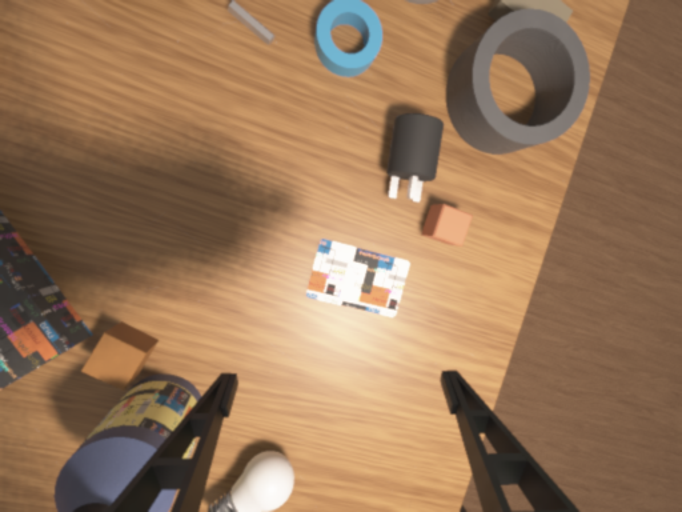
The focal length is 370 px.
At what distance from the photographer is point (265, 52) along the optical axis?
309mm

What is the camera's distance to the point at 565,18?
32.8 centimetres

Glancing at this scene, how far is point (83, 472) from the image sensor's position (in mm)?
212

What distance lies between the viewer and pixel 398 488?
36.6cm

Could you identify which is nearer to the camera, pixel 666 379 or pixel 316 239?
pixel 316 239

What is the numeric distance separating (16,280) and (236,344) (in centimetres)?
16.2

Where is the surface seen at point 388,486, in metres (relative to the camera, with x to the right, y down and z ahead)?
(0.046, 0.223, 0.364)

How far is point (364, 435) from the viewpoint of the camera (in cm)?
35.5

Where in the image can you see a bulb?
(259,486)

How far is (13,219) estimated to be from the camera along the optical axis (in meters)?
0.290

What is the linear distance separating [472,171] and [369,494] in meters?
0.323

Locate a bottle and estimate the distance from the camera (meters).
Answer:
(125, 446), 0.223 meters

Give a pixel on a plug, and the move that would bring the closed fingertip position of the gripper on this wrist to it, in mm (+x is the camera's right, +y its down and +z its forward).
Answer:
(414, 152), offset (59, -128, 157)

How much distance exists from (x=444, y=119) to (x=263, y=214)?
0.604 feet

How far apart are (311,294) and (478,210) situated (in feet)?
0.577

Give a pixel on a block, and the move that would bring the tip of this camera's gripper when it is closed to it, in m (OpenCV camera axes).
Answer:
(446, 224), offset (0.091, -0.072, 0.178)

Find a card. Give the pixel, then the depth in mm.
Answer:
[357, 278], 339 mm

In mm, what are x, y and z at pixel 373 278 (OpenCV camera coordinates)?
(30, 20, 342)

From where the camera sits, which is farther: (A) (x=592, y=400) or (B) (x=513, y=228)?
(A) (x=592, y=400)

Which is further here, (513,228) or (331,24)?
(513,228)

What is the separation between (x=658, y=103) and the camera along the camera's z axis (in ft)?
3.758

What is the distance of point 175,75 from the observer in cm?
29.9
